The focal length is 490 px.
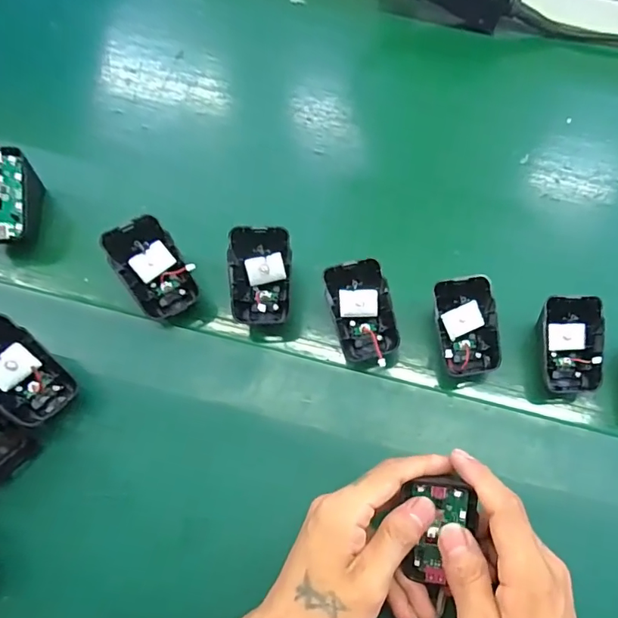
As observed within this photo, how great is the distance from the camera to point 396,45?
1.919 ft

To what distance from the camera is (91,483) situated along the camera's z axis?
35.9 centimetres

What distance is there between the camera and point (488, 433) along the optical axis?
1.071 ft

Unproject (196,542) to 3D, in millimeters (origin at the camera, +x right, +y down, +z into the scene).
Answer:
(-81, 173, 355)

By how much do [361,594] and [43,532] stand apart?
0.229m

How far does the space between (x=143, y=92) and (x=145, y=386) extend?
0.281 m

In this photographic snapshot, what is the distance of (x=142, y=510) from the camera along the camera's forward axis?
0.357m

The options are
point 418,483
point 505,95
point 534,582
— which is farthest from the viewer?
point 505,95

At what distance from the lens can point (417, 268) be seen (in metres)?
0.541

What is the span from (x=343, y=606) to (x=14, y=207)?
37.9 cm

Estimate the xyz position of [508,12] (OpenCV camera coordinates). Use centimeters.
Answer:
(19.2, -27.1, 49.1)

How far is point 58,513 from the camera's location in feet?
1.143

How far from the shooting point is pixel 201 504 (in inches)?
14.38

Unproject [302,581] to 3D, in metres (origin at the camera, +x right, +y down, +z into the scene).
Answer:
(-0.003, 0.140, 0.236)

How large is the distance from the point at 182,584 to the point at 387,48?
561 mm

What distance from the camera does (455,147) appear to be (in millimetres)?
560

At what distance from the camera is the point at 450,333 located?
0.350 meters

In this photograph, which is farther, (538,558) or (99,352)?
(99,352)

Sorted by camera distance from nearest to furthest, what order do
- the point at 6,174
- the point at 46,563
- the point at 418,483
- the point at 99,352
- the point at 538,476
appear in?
the point at 418,483 < the point at 538,476 < the point at 46,563 < the point at 99,352 < the point at 6,174

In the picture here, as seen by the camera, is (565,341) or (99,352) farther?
(99,352)

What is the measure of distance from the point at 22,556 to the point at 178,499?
97 mm

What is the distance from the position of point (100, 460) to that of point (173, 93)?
0.332 meters

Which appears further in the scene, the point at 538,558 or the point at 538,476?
the point at 538,476
